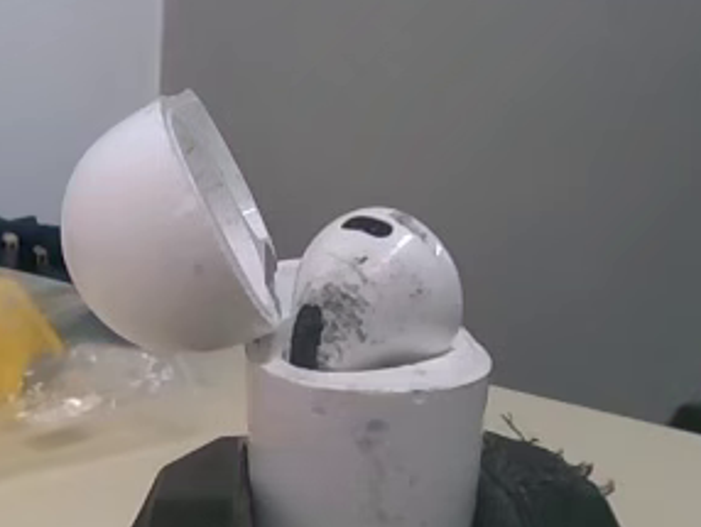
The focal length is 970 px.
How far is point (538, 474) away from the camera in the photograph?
8.2 centimetres

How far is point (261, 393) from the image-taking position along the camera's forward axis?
0.261 feet

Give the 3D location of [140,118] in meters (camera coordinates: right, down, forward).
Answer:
(-0.017, -0.012, 0.079)

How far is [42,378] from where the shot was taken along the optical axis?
1.781ft

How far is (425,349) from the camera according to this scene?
3.12 inches

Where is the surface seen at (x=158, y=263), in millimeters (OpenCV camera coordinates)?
(-15, 0, 74)

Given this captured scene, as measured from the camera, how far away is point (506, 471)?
8.2 cm

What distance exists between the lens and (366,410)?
0.074m

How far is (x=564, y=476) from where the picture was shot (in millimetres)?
81

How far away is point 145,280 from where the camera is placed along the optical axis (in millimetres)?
75

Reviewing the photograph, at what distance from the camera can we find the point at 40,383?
53.8 centimetres
